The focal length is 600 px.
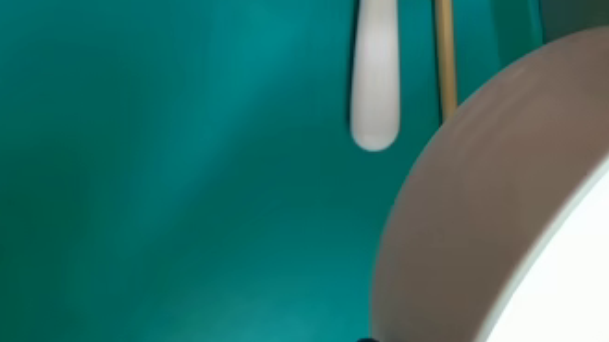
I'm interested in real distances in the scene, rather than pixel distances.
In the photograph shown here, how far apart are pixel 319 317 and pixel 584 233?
17.0 centimetres

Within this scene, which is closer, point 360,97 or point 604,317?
point 604,317

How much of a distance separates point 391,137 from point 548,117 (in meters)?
0.18

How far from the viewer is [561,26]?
0.806 ft

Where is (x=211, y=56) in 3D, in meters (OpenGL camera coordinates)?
(-0.035, 0.045, -0.244)

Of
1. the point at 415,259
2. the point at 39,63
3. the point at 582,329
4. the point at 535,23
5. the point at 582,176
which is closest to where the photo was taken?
the point at 582,176

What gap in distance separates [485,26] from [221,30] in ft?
0.39

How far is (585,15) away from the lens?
22.9 centimetres

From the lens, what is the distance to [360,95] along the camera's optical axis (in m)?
0.25

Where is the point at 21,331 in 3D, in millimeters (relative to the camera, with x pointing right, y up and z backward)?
(-108, -63, -258)

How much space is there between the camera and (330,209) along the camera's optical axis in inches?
10.63

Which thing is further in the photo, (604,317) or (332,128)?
(332,128)

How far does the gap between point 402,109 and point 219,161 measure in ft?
0.27

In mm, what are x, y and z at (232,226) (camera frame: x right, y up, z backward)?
(-29, -23, -264)

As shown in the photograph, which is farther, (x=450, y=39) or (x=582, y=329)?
(x=450, y=39)

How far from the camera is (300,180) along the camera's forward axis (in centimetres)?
26.4

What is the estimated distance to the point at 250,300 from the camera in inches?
10.75

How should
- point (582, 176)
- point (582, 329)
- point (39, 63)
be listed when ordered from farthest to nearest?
1. point (39, 63)
2. point (582, 329)
3. point (582, 176)

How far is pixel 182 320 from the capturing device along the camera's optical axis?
27.0cm

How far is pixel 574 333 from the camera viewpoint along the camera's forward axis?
0.461 feet

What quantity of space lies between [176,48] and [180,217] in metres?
0.07

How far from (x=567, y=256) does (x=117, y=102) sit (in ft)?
0.58

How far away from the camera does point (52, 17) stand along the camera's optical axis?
0.23 meters
